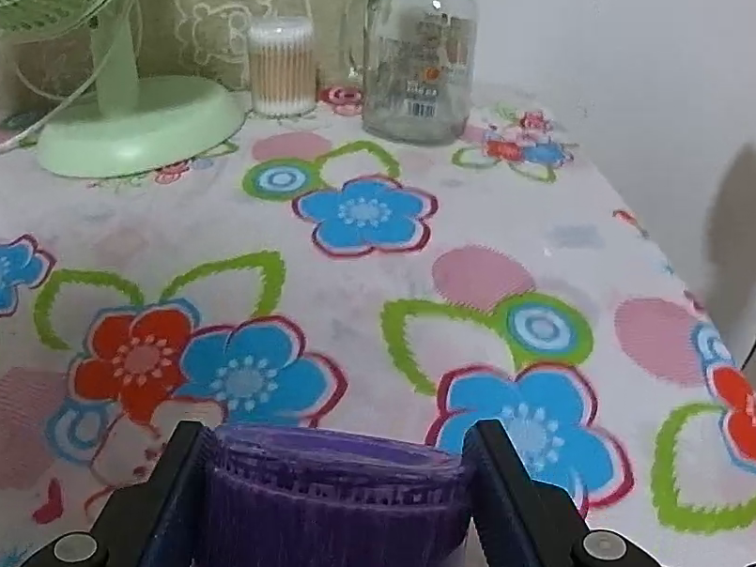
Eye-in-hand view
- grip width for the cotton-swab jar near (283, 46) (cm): 5.5
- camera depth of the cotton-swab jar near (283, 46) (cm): 42.8
